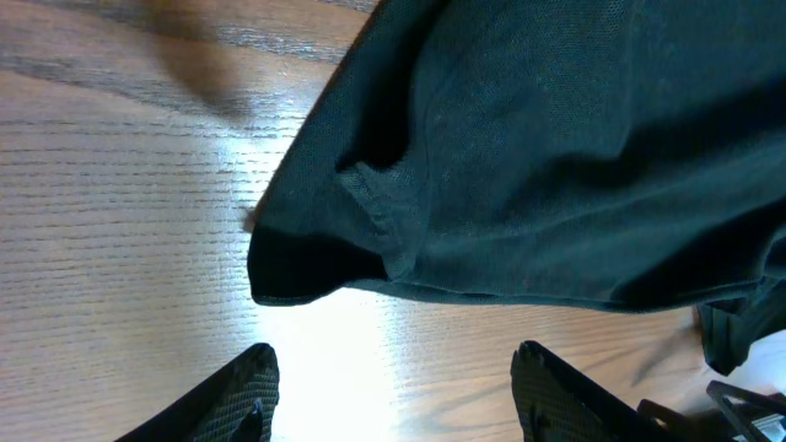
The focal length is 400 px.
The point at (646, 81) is 0 cm above the table.
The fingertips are 7 cm off the table.
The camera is 12 cm above the table.
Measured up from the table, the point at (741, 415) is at 4 cm.
